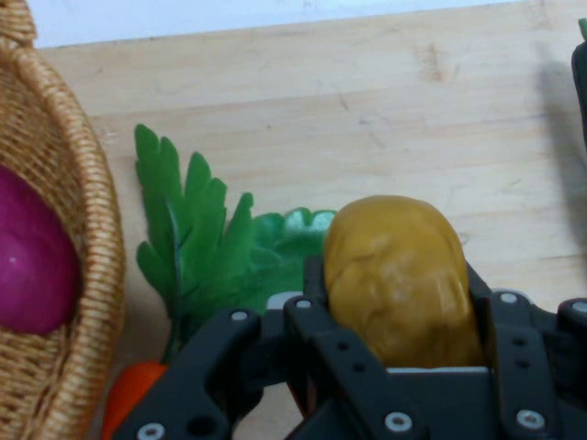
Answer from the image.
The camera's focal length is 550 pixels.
<question>Find the distance between the surface at (257, 165) and the camera. Report lengths in cm. Just the number.</question>
<answer>27.6</answer>
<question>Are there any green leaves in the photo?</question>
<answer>Yes, there are.</answer>
<question>what is distance of the surface at (160, 382) to the camera
Report lengths in cm. Just the number.</question>
<answer>11.4</answer>
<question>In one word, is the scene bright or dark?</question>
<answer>Bright</answer>
<question>Give me the direct distance from the surface at (356, 126) to the lumpy brown potato at pixel (399, 285). Report lengths in cm. Just the number.</question>
<answer>14.8</answer>
<question>From where this photo was taken, how far away is the lumpy brown potato at pixel (399, 285) in cm? Just the number.</question>
<answer>14.9</answer>
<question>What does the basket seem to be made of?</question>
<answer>It seems to be made of woven wicker.</answer>
